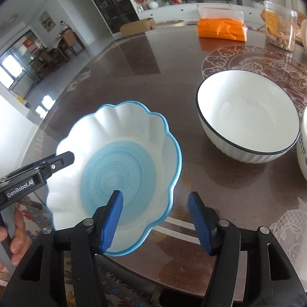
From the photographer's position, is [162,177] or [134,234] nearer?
[134,234]

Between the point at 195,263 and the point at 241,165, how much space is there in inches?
4.70

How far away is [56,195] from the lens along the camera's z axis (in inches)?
6.17

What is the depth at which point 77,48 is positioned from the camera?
285.7 cm

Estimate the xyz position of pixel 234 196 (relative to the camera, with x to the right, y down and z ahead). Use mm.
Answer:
(86, 46, 134)

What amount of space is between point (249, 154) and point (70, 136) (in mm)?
214

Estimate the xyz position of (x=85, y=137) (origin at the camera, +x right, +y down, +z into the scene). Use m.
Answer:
(-0.099, -0.024, 0.196)

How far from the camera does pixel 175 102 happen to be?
217mm

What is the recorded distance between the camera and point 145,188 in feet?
0.522

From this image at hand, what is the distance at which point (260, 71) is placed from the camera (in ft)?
0.644

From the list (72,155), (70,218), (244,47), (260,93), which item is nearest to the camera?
(260,93)

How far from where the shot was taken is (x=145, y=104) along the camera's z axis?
23.5 cm

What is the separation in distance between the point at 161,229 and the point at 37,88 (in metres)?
5.374

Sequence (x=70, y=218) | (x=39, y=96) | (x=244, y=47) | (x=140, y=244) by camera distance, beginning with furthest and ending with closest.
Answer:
(x=39, y=96) → (x=244, y=47) → (x=70, y=218) → (x=140, y=244)

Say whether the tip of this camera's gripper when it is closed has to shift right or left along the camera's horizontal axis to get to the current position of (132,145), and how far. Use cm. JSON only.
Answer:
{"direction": "left", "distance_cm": 2.8}

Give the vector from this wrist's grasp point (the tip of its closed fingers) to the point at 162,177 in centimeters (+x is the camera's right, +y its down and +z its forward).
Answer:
(0.9, -1.3, 2.9)

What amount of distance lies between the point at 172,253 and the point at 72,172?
0.173 meters

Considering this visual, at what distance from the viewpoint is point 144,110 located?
153mm

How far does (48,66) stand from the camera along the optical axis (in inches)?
116.42

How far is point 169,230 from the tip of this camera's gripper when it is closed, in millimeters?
47

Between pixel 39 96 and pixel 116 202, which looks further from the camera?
pixel 39 96

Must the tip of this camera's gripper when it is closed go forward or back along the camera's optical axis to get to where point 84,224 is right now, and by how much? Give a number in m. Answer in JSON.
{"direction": "back", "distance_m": 0.056}

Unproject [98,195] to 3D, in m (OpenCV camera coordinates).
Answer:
(-0.072, 0.054, 0.175)

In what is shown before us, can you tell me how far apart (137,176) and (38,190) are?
9.84 inches

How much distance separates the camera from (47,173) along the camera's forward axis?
12.9 centimetres

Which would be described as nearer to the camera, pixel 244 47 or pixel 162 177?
pixel 162 177

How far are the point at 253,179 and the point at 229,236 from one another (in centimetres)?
10.3
